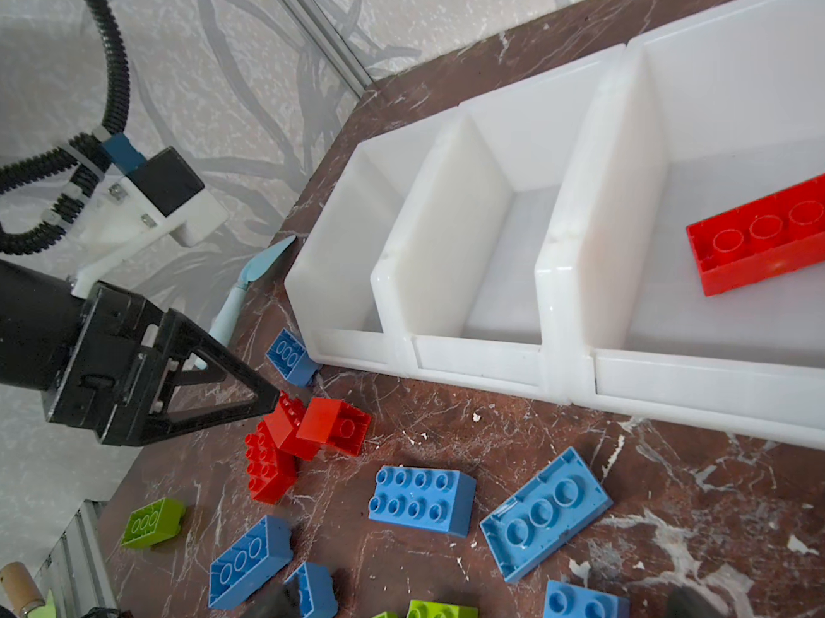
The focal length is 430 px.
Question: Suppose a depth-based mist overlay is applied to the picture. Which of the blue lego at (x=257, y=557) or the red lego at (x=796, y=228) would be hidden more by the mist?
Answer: the blue lego

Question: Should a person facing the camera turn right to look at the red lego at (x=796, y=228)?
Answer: no

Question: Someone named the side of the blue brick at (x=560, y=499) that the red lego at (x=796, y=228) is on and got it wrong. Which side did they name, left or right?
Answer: left

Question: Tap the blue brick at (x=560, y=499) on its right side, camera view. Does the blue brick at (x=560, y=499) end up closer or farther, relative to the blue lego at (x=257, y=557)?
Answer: closer

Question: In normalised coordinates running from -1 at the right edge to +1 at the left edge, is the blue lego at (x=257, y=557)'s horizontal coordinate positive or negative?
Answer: positive

